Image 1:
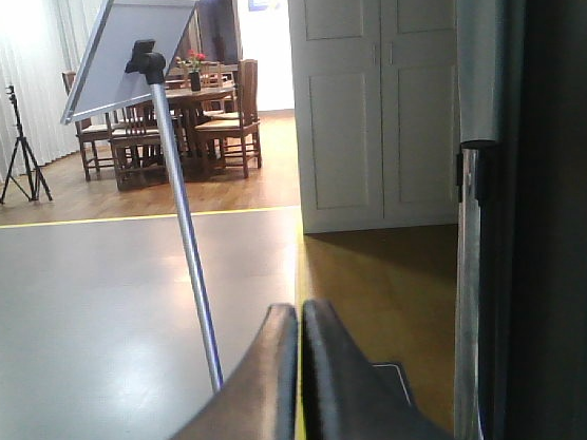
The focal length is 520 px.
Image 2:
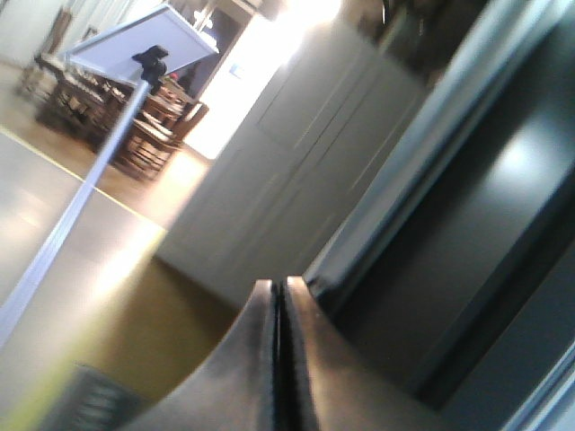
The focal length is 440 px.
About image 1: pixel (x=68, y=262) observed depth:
3.00 m.
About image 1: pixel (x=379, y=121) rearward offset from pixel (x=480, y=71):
1.85 m.
